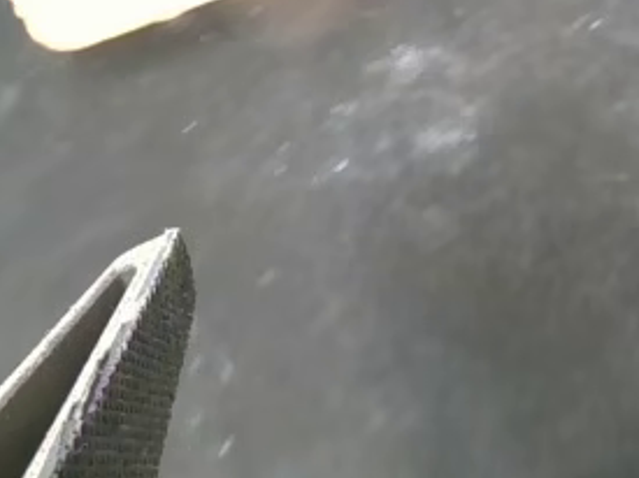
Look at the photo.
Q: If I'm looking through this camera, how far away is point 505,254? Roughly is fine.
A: Depth: 0.33 meters.
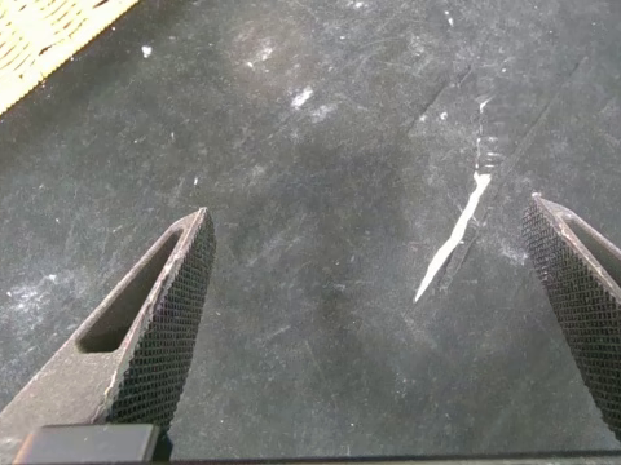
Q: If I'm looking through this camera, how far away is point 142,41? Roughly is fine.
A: Depth: 0.24 meters.
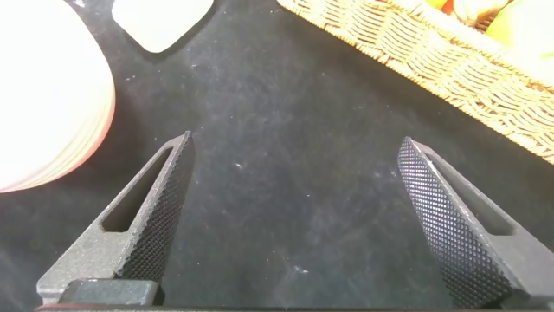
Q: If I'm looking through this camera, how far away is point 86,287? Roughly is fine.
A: Depth: 0.06 meters.
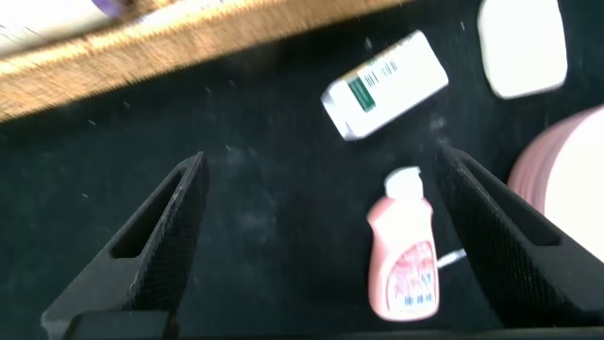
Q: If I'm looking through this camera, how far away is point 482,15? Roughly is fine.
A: Depth: 0.25 meters.
